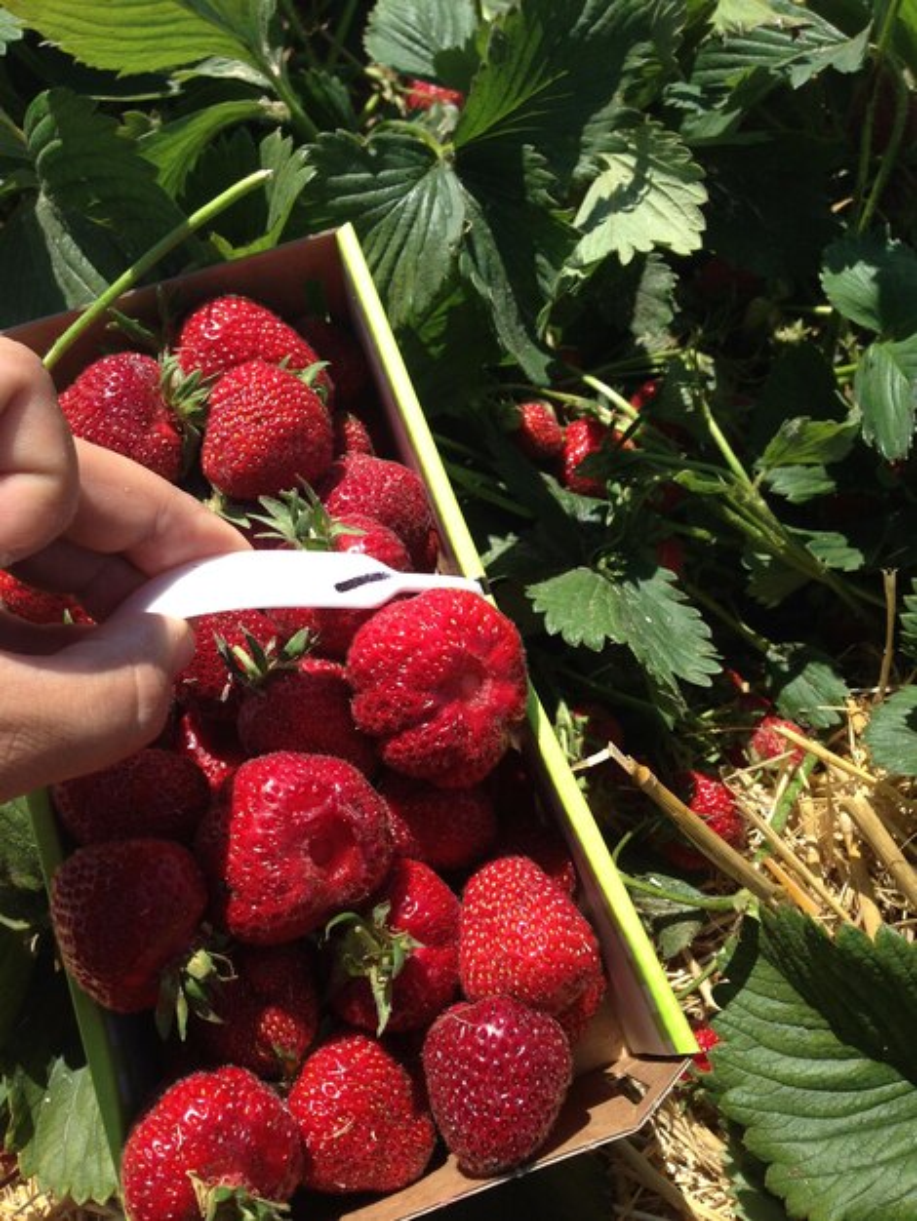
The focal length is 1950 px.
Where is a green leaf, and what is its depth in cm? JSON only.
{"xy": [393, 211], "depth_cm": 48.6}
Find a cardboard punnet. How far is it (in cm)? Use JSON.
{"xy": [631, 960], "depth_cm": 39.5}
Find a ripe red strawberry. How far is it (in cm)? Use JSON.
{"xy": [439, 685], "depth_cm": 39.8}
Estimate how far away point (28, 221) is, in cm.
47.5
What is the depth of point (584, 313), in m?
0.543
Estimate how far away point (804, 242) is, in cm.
53.4
